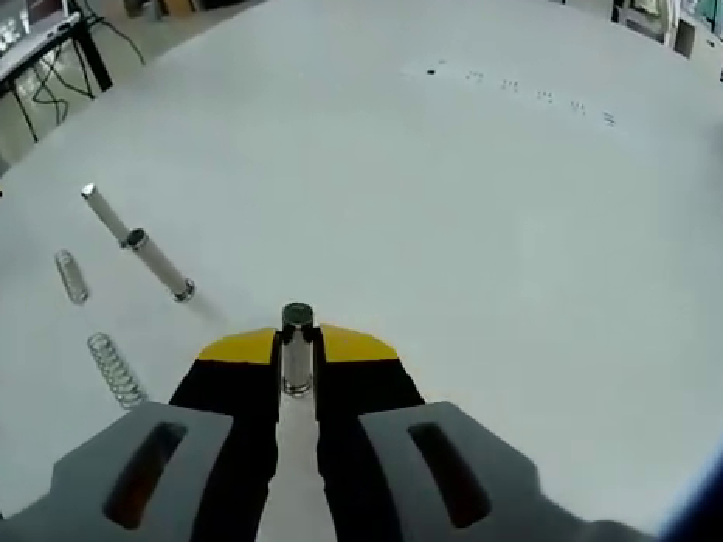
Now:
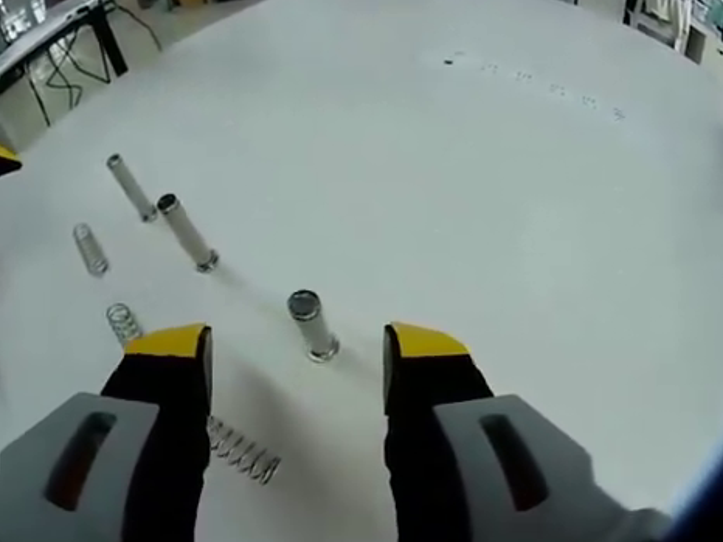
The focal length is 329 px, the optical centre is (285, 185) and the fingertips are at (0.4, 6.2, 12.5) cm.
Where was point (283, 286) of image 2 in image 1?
[258, 315]
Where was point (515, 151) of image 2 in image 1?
[500, 163]
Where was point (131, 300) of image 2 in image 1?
[110, 329]
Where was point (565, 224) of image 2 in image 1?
[551, 236]
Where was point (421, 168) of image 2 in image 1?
[402, 185]
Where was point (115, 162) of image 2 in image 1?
[90, 192]
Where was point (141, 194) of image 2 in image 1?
[119, 223]
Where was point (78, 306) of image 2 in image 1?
[62, 335]
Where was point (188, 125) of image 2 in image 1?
[167, 146]
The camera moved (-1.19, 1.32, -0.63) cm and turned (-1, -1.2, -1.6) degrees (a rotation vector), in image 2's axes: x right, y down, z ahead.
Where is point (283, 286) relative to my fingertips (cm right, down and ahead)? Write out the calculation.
Same point in image 1: (258, 315)
Lens distortion: too large to triangulate
Depth by eye ≈ 18.0 cm
Right of the camera ≈ -0.1 cm
Down from the camera ≈ 5.7 cm
Offset = (right, down, depth) − fingertips = (-0.1, 5.7, 18.0) − (0.4, 6.2, 12.5) = (-0.5, -0.5, 5.5) cm
Between the fingers? no
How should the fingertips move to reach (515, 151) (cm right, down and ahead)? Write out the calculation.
Same point in image 1: (500, 163)
Lens distortion: too large to triangulate
Depth by eye ≈ 21.5 cm
Right of the camera ≈ 18.4 cm
Down from the camera ≈ -2.7 cm
Offset = (right, down, depth) − fingertips = (18.4, -2.7, 21.5) − (0.4, 6.2, 12.5) = (18.0, -8.9, 9.0) cm
Between the fingers? no
